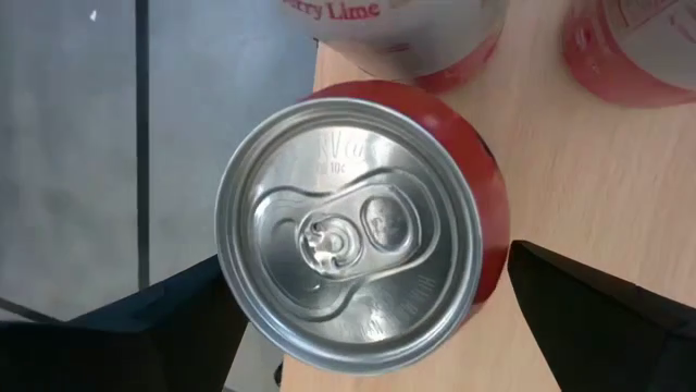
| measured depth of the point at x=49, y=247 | 60.3in |
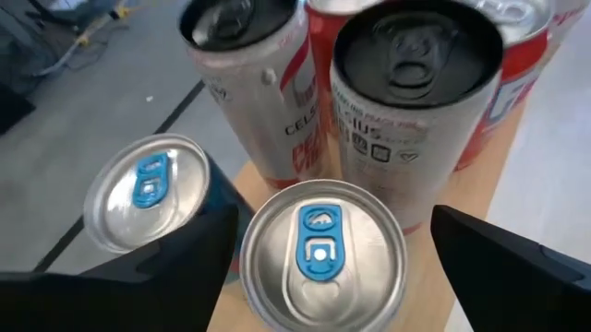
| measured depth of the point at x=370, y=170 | 4.9in |
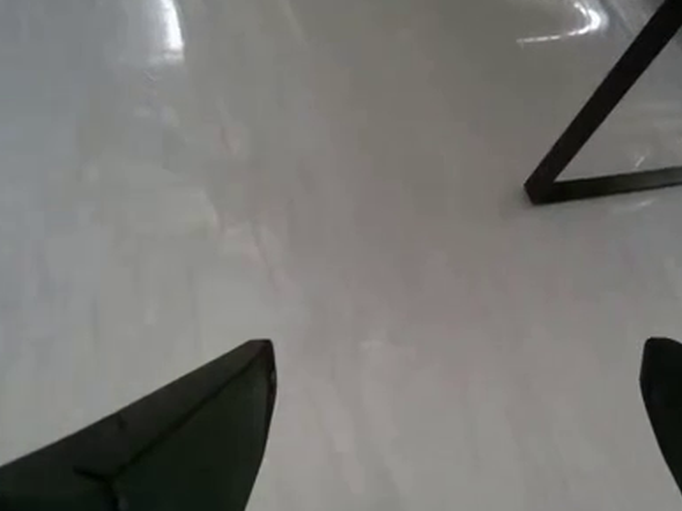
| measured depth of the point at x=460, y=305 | 8.6in |
